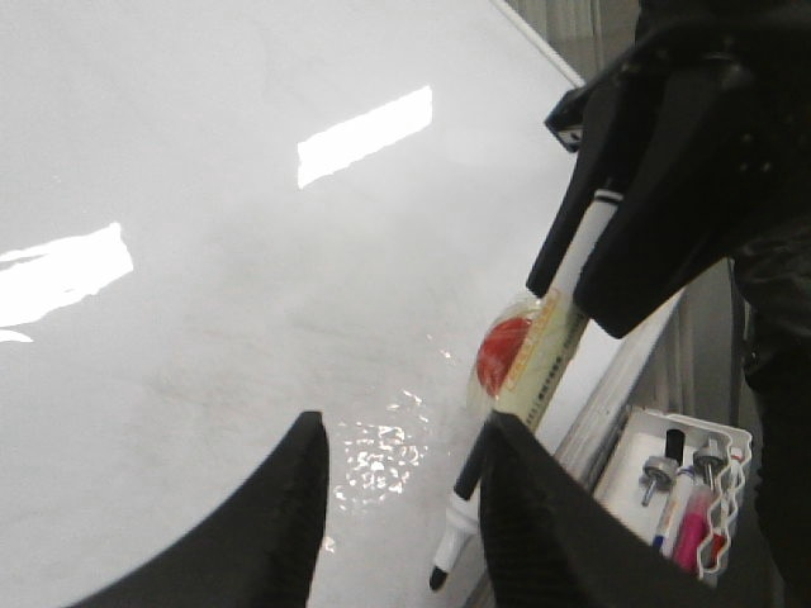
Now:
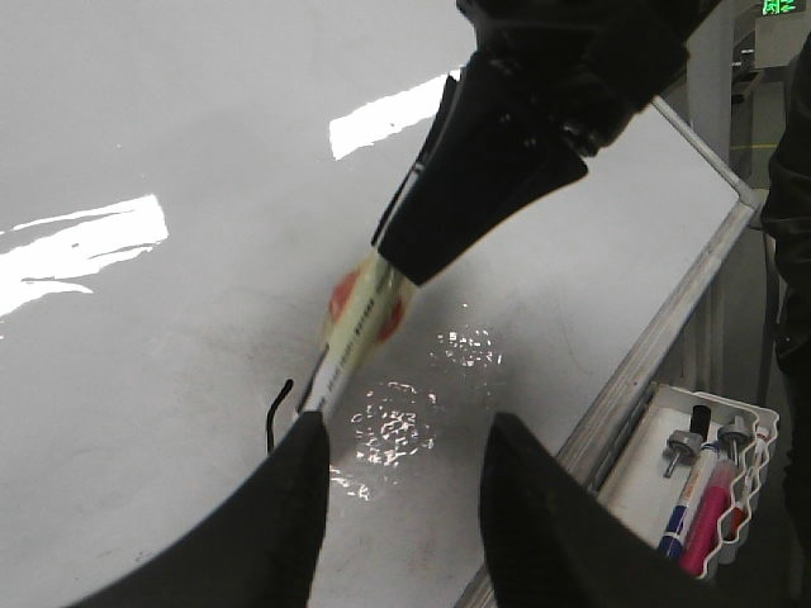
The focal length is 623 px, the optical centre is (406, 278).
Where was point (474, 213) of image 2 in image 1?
moved
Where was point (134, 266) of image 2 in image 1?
[77, 311]
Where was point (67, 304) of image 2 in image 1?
[5, 355]
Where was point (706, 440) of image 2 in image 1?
[681, 465]
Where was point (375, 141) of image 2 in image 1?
[336, 170]
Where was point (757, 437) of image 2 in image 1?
[731, 459]
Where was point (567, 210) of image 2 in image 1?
[533, 237]
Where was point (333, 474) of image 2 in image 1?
hidden
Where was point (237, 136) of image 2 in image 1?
[191, 169]
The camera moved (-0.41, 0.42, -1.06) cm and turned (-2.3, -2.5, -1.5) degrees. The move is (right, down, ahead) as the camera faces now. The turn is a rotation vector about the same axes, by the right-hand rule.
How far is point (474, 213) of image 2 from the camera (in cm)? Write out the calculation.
In image 1: it moved, so can't triangulate
Depth by eye ≈ 21.8 cm
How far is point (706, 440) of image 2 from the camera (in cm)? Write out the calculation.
In image 1: (681, 465)
Lens distortion: small
Corrected for the turn = (681, 465) rotated by (2.3, 2.5, 1.5) degrees = (706, 449)
Shift in y = 449 − 440 = 9 px, too small to triangulate
Depth by eye ≈ 54.9 cm
